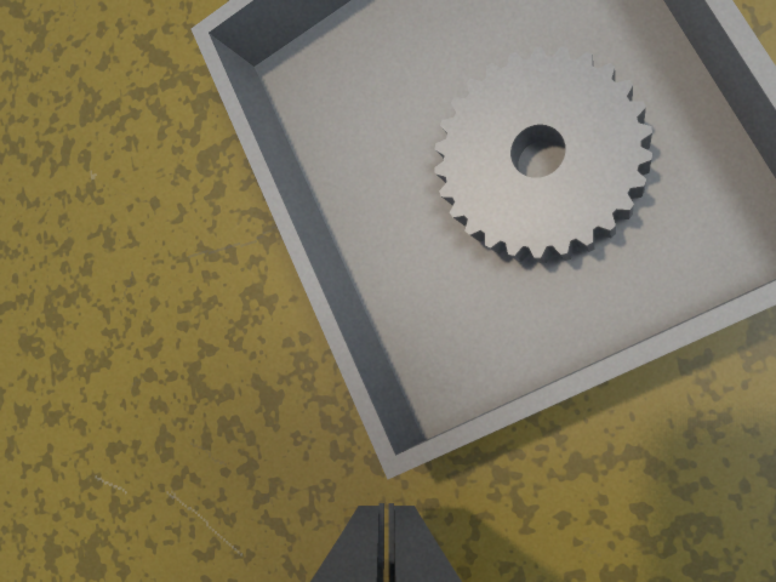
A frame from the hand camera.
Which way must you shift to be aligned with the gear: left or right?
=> right
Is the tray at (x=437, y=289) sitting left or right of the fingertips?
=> right
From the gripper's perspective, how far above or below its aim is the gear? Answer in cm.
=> 6.7 cm up
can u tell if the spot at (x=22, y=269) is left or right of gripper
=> left
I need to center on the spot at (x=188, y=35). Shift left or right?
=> left
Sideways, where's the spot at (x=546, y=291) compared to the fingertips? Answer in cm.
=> 3.2 cm right
